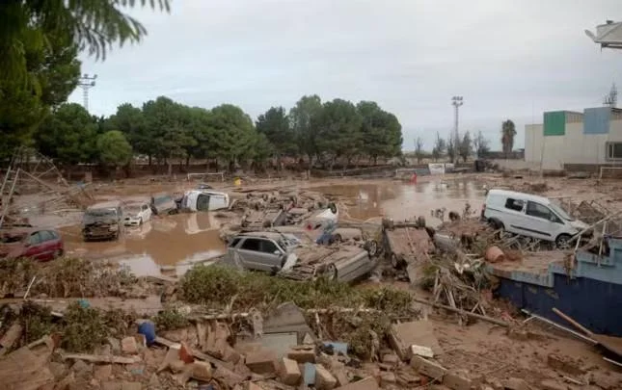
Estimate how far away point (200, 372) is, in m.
6.832
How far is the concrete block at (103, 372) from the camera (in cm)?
664.8
